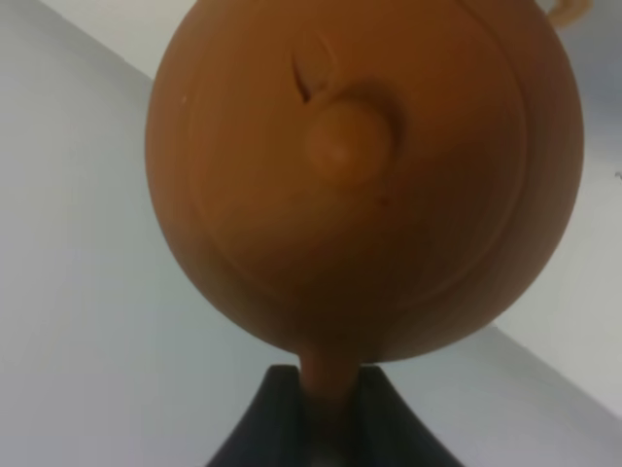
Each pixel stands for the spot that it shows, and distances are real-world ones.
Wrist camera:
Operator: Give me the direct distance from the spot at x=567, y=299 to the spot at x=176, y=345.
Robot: 254 mm
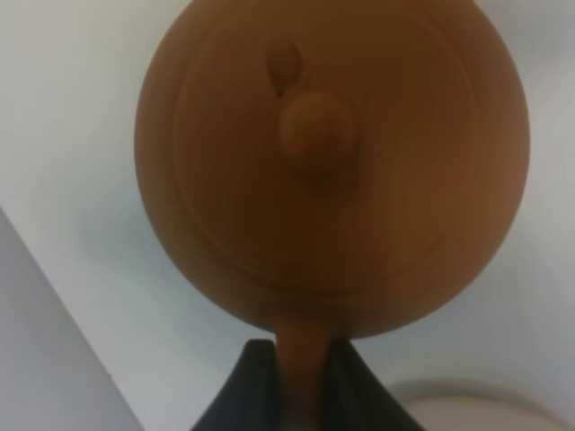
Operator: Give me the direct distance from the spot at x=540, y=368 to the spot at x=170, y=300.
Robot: 169 mm
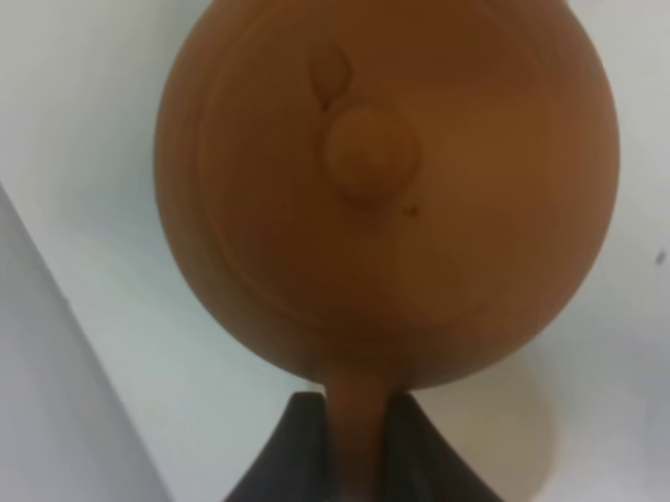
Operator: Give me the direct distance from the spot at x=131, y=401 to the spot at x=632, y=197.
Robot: 275 mm
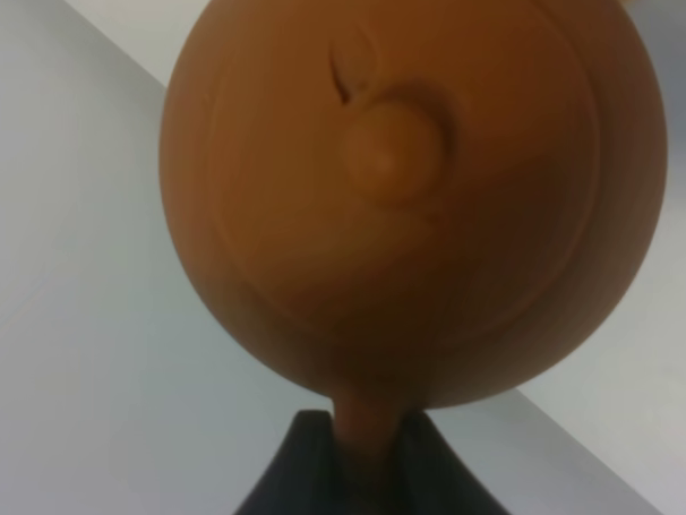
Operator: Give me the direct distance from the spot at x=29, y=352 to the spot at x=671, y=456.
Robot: 350 mm
